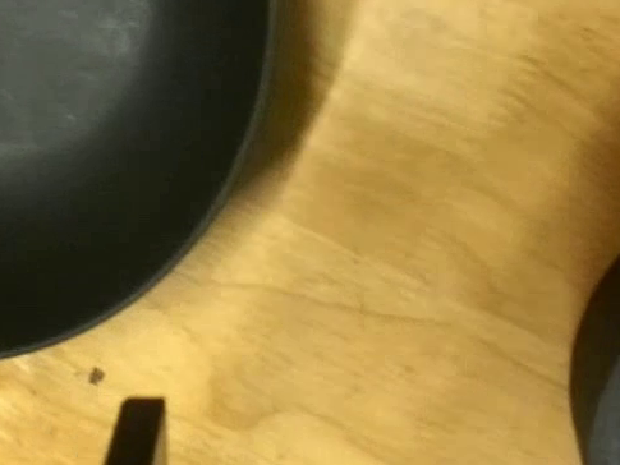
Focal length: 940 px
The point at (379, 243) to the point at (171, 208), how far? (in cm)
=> 6.8 cm
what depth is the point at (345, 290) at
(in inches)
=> 10.8 in
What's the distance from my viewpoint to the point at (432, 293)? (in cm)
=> 27.0 cm
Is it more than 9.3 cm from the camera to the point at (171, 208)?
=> yes
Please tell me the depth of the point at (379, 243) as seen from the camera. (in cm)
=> 26.8 cm
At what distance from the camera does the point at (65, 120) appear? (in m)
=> 0.266 m
